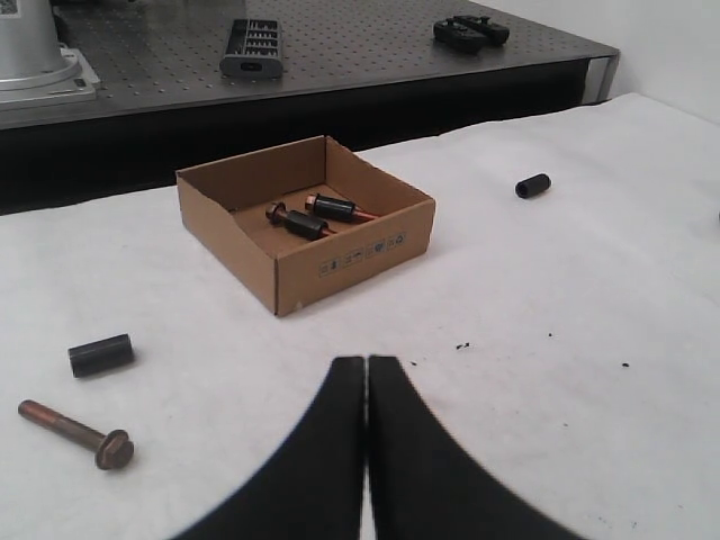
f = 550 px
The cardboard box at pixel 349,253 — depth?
15.7 inches
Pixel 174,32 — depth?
29.2 inches
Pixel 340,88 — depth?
24.4 inches
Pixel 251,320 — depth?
14.7 inches
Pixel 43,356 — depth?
13.2 inches
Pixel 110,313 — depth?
14.5 inches
